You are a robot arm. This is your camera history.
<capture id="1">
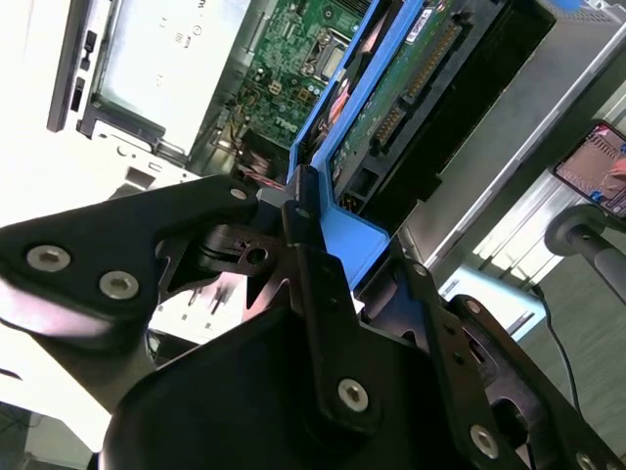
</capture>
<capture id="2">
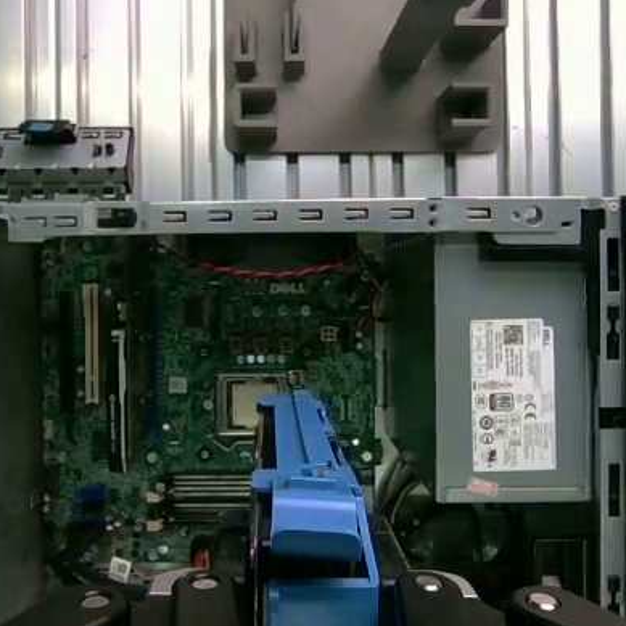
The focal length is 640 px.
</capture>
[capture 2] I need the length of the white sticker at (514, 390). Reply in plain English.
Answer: End to end, the white sticker at (514, 390) spans about 3.0 in.
